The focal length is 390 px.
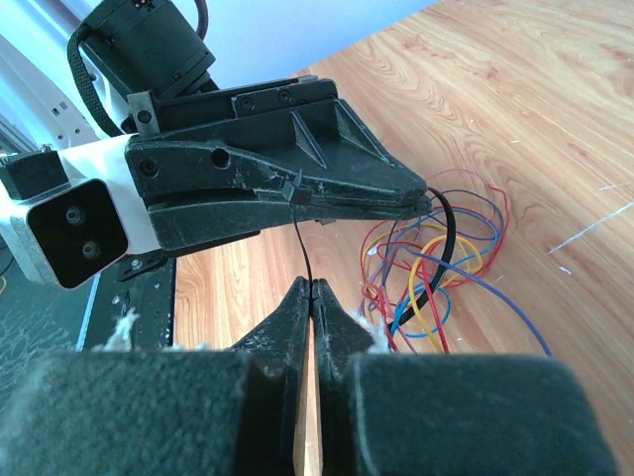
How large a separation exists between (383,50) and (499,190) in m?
0.398

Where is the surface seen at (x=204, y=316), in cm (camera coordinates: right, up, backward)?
(-11.6, -8.6, -40.6)

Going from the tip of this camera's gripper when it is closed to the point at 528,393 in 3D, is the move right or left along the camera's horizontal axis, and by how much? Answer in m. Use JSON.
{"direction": "right", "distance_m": 0.025}

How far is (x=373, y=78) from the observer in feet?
1.966

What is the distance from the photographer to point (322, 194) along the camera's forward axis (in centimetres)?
14.4

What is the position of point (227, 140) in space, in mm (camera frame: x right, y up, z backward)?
(-39, 43, -174)

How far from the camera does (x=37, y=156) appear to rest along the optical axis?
6.47 inches

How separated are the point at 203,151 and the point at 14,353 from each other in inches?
20.14

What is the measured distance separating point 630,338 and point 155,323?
0.428m

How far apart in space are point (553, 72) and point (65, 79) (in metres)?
0.499

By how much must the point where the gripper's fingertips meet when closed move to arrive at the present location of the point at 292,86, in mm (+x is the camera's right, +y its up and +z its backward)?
(-4, 89, -31)

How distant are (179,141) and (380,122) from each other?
0.402m

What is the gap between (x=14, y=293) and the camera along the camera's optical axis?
0.589m

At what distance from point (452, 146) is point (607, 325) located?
0.241 meters

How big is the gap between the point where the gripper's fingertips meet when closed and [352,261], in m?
0.235

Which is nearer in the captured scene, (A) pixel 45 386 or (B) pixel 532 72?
(A) pixel 45 386

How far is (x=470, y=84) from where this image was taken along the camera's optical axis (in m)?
0.495

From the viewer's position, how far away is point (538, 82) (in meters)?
0.448

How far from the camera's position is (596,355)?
251 mm

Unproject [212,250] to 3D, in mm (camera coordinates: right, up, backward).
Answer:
(-125, -18, -474)

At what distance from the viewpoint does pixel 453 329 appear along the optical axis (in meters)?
0.298

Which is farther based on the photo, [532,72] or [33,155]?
[532,72]

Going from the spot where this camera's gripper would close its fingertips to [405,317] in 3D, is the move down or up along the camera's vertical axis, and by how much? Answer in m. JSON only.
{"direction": "down", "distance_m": 0.046}

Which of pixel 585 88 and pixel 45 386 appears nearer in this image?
pixel 45 386

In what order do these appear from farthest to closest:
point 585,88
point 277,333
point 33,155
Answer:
point 585,88, point 33,155, point 277,333

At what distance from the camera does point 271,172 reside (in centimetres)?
15.0

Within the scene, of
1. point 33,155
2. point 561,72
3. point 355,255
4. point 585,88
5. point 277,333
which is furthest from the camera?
point 561,72
